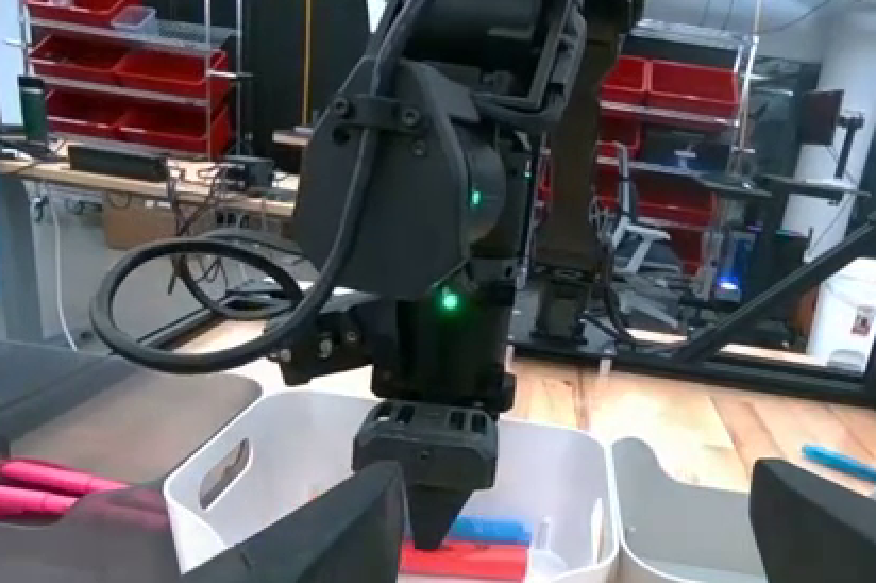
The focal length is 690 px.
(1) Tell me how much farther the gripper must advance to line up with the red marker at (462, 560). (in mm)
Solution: Around 228 millimetres to go.
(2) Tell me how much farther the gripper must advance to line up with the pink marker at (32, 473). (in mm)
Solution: Around 254 millimetres to go.
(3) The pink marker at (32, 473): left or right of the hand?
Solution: Left, as far as I can tell.
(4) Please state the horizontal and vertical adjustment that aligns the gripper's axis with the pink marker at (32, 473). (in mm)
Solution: It's 295 millimetres left and 132 millimetres down in the gripper's frame.
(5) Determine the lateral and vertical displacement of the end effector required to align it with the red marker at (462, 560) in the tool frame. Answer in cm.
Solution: To center the red marker at (462, 560) on the tool axis, the gripper moves 4.4 centimetres left and 17.1 centimetres down.
